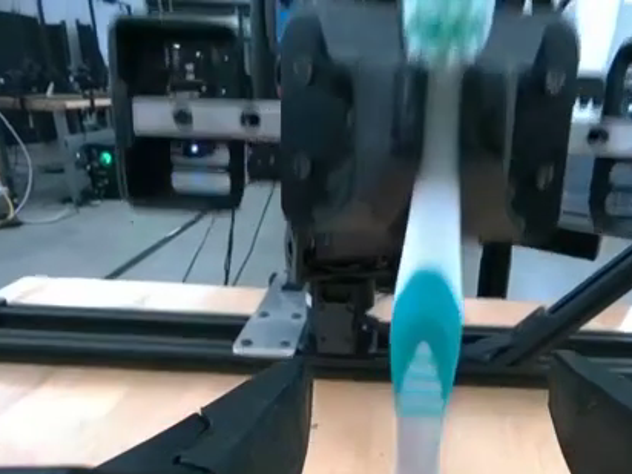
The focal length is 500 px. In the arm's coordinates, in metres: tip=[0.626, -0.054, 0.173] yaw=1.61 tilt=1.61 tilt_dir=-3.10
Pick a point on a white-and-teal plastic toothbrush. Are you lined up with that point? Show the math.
White-and-teal plastic toothbrush: at (424, 307)
Where the gripper would land if it went straight down: below the image
Gap right in the image ≈ -0.003 m
Gap up in the image ≈ -0.018 m (measured parallel to the ground, though from here the point appears above the landing spot)
Image right, in the arm's axes = (cos(yaw), sin(yaw)) = (cos(1.61), sin(1.61)) = (-0.039, 0.999)
Image up, in the arm's axes = (-sin(yaw), cos(yaw)) = (-0.999, -0.039)
Move = gap right · image right + gap up · image up = -0.003 · (-0.039, 0.999) + (-0.018) · (-0.999, -0.039) = (0.018, -0.002) m
Target = tip + move = (0.626, -0.054) + (0.018, -0.002) = (0.644, -0.056) m
Distance to move = √(0.018² + (-0.002)²) = 0.018 m
Lined up (within 0.02 m)? 0.018 < 0.02, so yes
